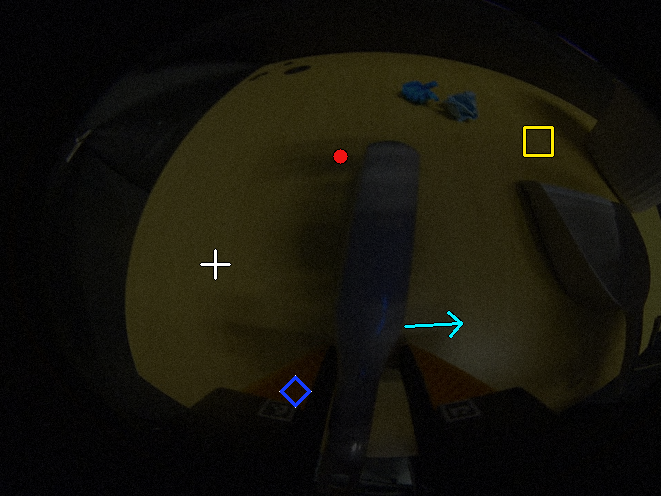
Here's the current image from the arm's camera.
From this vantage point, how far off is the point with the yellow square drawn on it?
Maybe 15.9 centimetres.
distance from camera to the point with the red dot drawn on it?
Looks like 19.2 centimetres.
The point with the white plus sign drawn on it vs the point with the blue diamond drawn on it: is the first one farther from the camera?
yes
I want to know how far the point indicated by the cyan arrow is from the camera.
That's 13.0 centimetres.
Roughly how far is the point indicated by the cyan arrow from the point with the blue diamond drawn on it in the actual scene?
Just about 12.3 centimetres.
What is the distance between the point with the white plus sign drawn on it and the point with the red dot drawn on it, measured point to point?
It comes to 16.0 centimetres.
